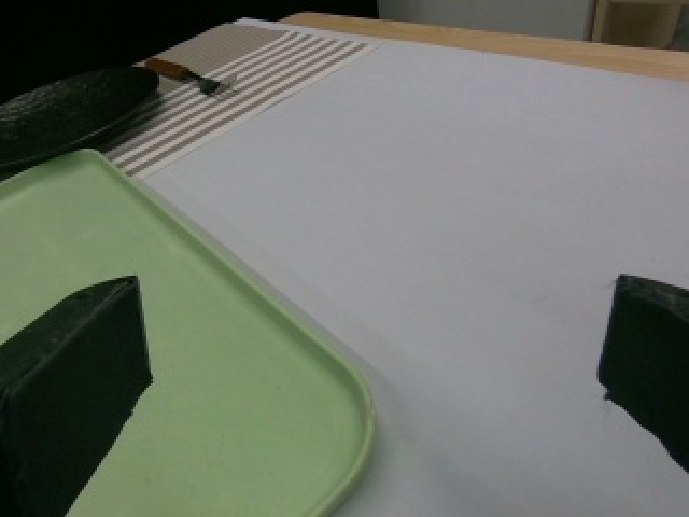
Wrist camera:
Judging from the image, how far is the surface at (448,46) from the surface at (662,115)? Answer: 21.1 cm
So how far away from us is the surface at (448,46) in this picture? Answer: 44.6 cm
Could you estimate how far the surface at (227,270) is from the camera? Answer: 24.5 cm
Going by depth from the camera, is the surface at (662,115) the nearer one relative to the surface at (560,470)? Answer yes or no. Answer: No
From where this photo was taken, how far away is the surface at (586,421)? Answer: 16.5 cm
